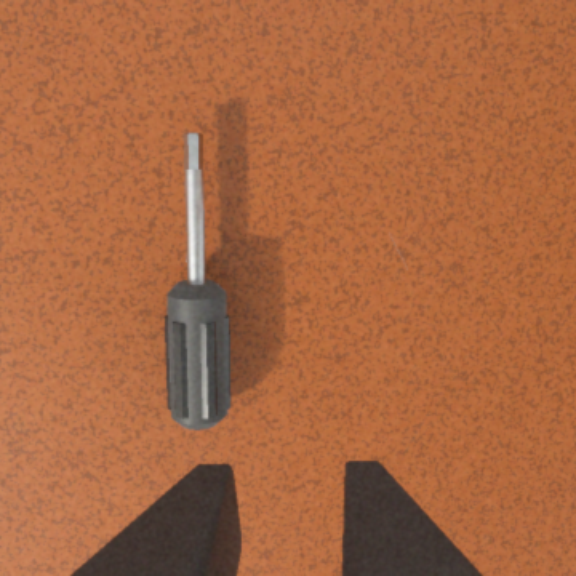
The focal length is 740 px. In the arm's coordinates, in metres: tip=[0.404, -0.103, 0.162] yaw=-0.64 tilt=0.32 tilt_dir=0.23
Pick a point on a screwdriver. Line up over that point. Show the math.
Screwdriver: at (197, 319)
Where the gripper would land: (241, 272)
Error right in the image ≈ -0.013 m
Error up in the image ≈ -0.009 m
Image right, in the arm's axes = (cos(yaw), sin(yaw)) = (cos(-0.64), sin(-0.64)) = (0.802, -0.597)
Image up, in the arm's axes = (-sin(yaw), cos(yaw)) = (0.597, 0.802)
Move = error right × image right + error up × image up = -0.013 × (0.802, -0.597) + (-0.009) × (0.597, 0.802) = (-0.016, 0.001) m
Target = tip + move = (0.404, -0.103) + (-0.016, 0.001) = (0.388, -0.102) m
Distance to move = √((-0.016)² + 0.001²) = 0.016 m
Lined up before moving (within 0.02 m)? 0.016 < 0.02, so yes
